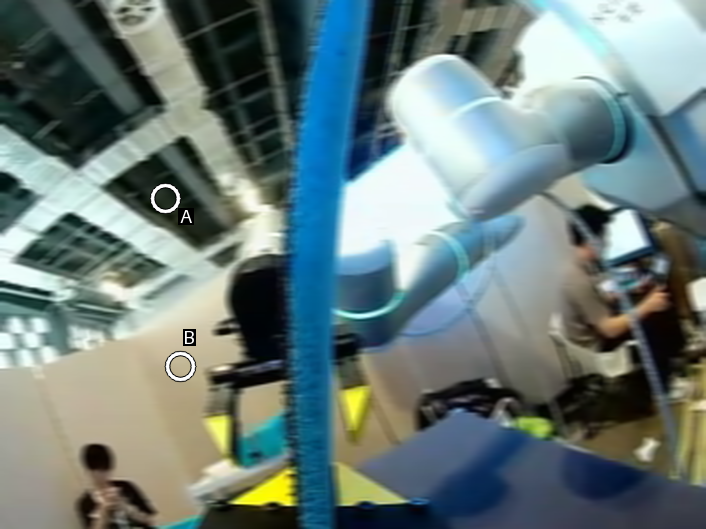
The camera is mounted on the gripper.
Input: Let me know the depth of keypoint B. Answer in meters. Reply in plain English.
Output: The distance between the lens and keypoint B is 2.36 m.
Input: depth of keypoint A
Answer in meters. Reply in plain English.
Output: The depth at keypoint A is 5.65 m.
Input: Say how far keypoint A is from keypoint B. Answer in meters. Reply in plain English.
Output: As the crow flies, keypoint A to keypoint B is 4.24 m.
